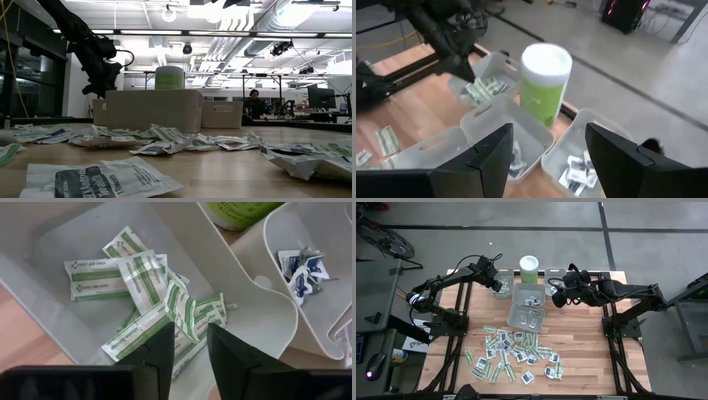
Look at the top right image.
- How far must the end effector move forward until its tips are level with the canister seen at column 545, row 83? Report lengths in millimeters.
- 237 mm
